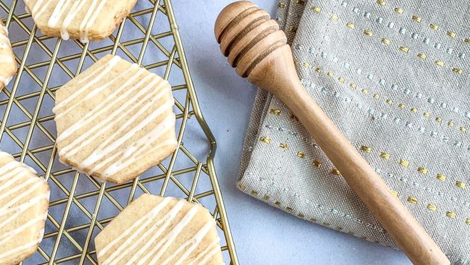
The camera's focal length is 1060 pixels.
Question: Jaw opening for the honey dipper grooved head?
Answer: about 2.8 centimeters

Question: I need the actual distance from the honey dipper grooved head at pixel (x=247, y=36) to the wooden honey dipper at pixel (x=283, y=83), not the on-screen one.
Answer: about 2.7 centimeters

